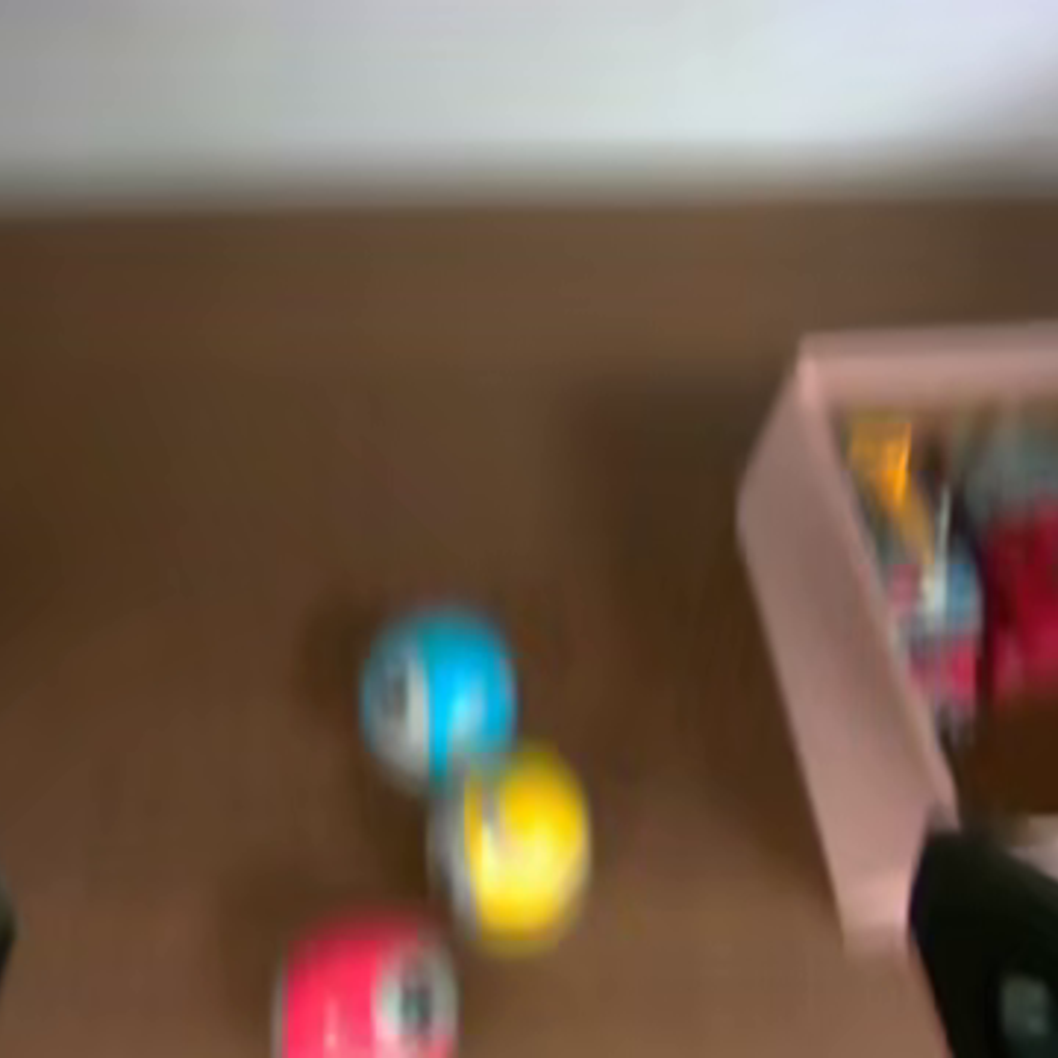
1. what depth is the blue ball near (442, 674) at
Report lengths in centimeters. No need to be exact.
34 centimeters
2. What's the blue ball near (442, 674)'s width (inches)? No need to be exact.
2 inches
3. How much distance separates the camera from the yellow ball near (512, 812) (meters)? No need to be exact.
0.31 meters
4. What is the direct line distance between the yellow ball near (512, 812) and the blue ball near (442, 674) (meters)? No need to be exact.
0.05 meters
